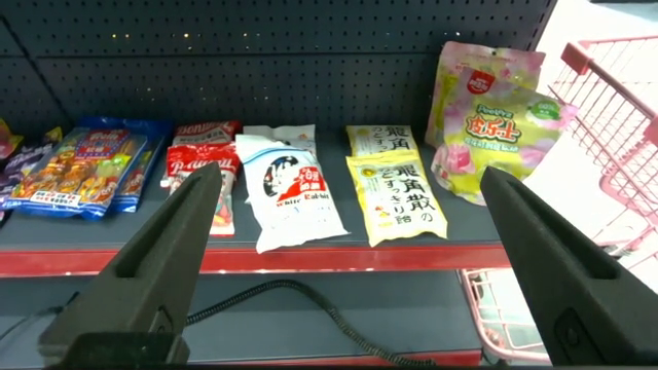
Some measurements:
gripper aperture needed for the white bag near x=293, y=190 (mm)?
It measures about 114 millimeters.
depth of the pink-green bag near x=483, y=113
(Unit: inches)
That's 18.9 inches.
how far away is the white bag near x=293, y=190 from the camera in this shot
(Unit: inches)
It's about 19.3 inches away.
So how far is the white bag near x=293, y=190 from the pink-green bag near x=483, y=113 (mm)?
roughly 291 millimeters
